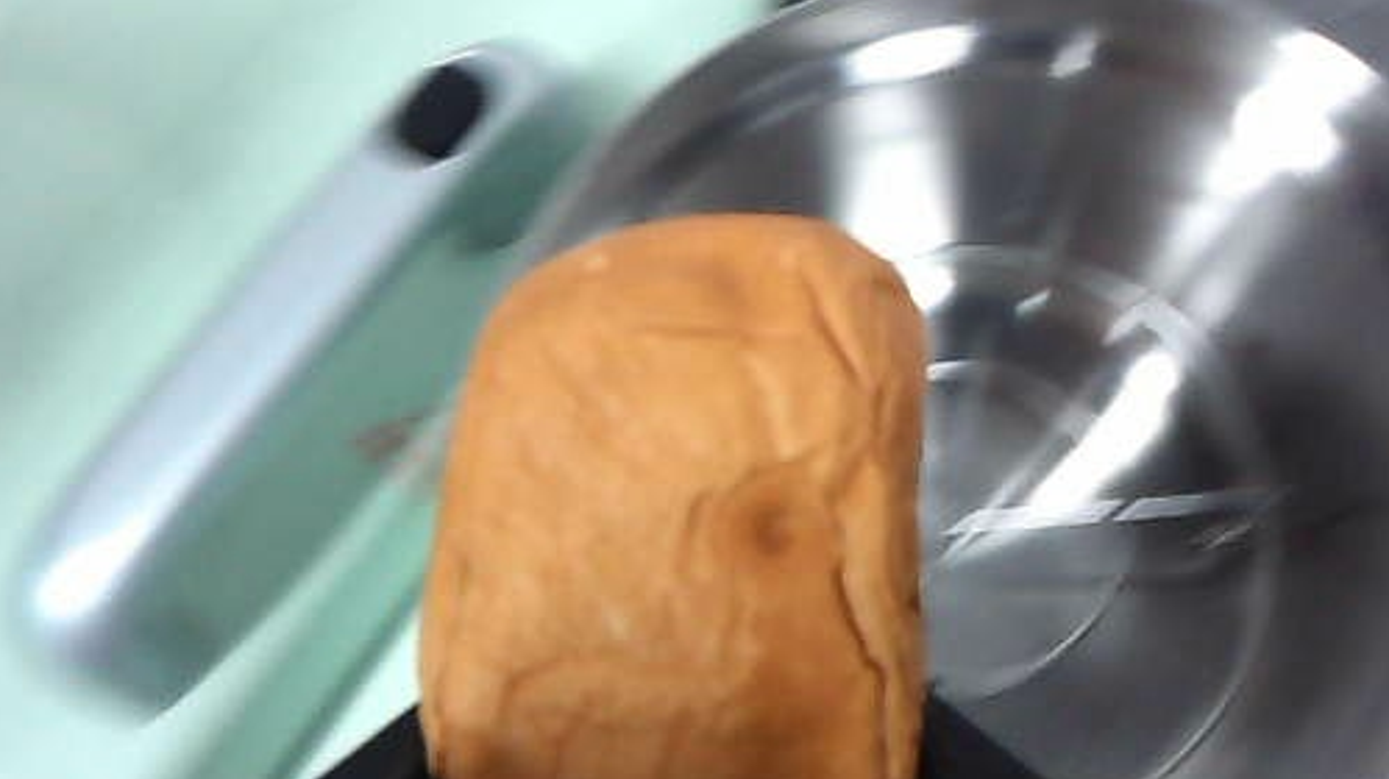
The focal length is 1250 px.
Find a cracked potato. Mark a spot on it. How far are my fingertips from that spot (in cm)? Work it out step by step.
Where the fingertips would meet: at (678, 737), depth ≈ 12.3 cm
Cracked potato: at (675, 666), depth ≈ 9.7 cm
Ahead = object depth − fingertip depth = 9.7 − 12.3 = -2.6 cm
Right of the fingertips ≈ 0.0 cm
Down from the fingertips ≈ -1.2 cm
Distance = √(ahead² + right² + down²) = √((-2.6)² + 0.0² + (-1.2)²) = 2.9 cm
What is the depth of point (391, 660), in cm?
26.3
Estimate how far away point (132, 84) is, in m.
0.279
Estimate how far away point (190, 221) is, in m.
0.263
